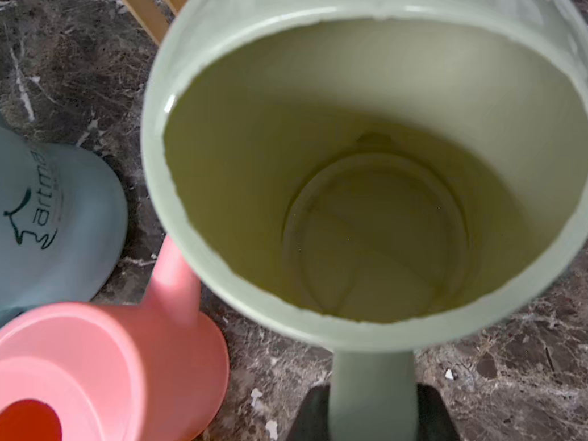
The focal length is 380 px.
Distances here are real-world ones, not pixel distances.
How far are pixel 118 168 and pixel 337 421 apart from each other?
1.143 feet

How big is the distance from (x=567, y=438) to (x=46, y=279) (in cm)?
39.1

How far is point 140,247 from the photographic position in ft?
1.18

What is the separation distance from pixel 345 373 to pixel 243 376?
25.4 cm

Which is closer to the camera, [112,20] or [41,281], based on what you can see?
[41,281]

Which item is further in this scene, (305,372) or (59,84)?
(59,84)

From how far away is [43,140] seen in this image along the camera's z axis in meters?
0.40

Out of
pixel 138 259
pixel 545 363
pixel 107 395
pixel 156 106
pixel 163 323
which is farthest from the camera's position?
pixel 138 259

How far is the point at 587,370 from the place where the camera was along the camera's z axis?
27.0cm

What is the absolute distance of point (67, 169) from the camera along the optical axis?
1.066 feet

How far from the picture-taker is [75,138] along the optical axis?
0.39m

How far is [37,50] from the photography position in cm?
42.0

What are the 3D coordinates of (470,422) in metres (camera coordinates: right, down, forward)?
(0.134, 0.141, 0.281)

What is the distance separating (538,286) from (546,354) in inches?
10.63

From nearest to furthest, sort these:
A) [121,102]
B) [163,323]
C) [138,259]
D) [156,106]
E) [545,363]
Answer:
[156,106], [163,323], [545,363], [138,259], [121,102]

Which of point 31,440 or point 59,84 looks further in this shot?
point 59,84

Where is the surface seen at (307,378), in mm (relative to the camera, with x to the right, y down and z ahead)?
(13, 112, 311)

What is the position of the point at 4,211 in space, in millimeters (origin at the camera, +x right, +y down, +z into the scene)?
(-168, -7, 267)

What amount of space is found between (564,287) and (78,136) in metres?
0.45

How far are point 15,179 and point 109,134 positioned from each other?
0.404 ft

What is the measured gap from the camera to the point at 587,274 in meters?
0.28

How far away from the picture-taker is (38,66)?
1.363 ft

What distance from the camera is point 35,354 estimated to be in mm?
222
